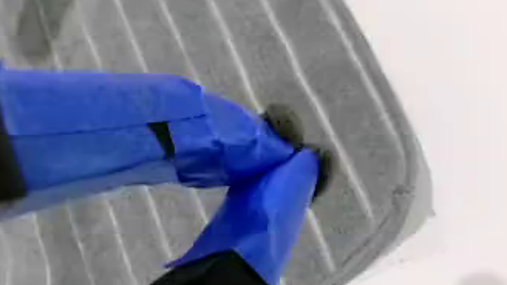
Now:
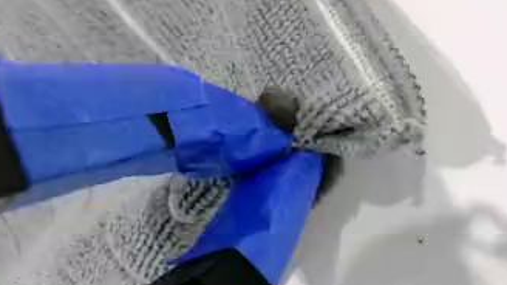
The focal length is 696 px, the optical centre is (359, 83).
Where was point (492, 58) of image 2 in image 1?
[478, 178]
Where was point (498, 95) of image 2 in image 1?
[476, 202]
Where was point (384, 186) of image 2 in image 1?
[388, 248]
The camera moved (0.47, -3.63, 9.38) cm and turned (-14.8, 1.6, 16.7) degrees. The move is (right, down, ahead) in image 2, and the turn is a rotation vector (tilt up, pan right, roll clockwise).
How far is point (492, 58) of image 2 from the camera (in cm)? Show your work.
Same point in image 1: (478, 178)
Lens distortion: small
With the camera's turn undone = (478, 178) rotated by (14.8, -1.6, -16.7) degrees = (455, -36)
Disparity in y = -36 - 58 = -94 px
Pixels from centre = -36 - 83 = -119 px
Depth = (focal length * move down - pixels from centre * move ahead) / disparity = (696 * (-3.63) - (-119) * 9.38) / (-94) = (-2526.48 - (-1116.22)) / (-94) = -1410.26 / (-94) = 15.0 cm
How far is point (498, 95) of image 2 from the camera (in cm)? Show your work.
Same point in image 1: (476, 202)
Lens distortion: small
With the camera's turn undone = (476, 202) rotated by (14.8, -1.6, -16.7) degrees = (459, -12)
Disparity in y = -12 - 95 = -107 px
Pixels from centre = -12 - 83 = -95 px
Depth = (focal length * move down - pixels from centre * move ahead) / disparity = (696 * (-3.63) - (-95) * 9.38) / (-107) = (-2526.48 - (-891.1)) / (-107) = -1635.38 / (-107) = 15.3 cm
